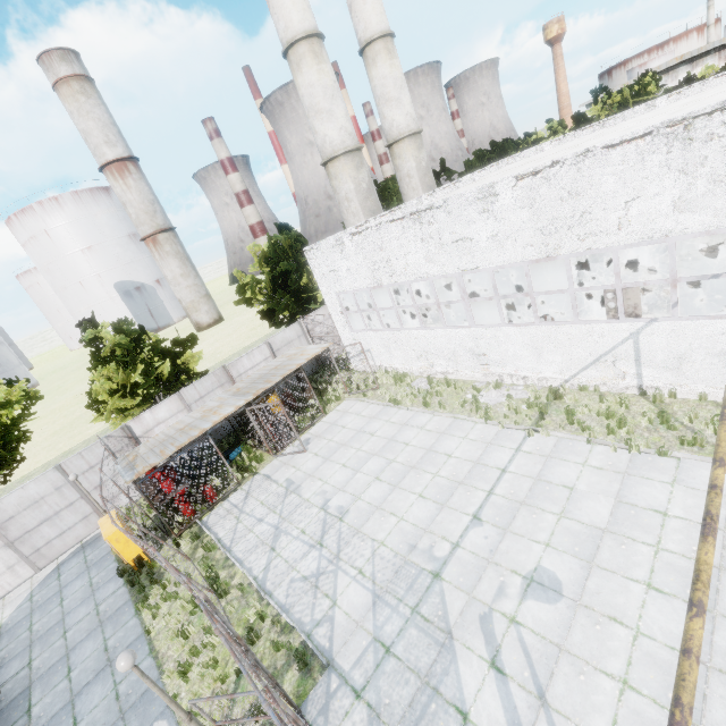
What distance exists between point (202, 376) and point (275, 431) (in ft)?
21.8

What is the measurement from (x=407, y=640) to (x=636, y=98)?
4311 centimetres

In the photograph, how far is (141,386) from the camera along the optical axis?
1884 centimetres

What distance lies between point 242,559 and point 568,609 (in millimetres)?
9732

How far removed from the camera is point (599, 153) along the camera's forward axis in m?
9.76

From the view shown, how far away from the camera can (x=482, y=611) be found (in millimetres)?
8180

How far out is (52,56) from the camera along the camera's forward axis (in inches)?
1933

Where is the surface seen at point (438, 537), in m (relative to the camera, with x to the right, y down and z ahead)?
(2.14, 4.94, 10.29)

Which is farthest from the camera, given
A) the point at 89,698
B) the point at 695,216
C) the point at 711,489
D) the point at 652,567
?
the point at 89,698

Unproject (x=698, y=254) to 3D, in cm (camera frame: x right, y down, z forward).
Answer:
(1822, -589, 1973)

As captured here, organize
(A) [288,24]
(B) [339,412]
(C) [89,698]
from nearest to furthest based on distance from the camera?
(C) [89,698]
(B) [339,412]
(A) [288,24]

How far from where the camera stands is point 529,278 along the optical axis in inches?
504

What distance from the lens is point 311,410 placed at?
2047 centimetres

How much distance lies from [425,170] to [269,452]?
2366 centimetres

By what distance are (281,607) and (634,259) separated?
26.2 metres

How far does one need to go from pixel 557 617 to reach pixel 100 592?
49.9ft

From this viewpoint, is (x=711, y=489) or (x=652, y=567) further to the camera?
(x=652, y=567)

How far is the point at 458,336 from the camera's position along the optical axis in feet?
53.1

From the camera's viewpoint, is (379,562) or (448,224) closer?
(379,562)

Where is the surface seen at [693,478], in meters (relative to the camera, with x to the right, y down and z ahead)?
(8.27, 2.88, 9.08)

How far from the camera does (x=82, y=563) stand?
15500 millimetres

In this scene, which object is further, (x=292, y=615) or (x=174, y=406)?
(x=174, y=406)

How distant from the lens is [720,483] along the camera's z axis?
4215mm
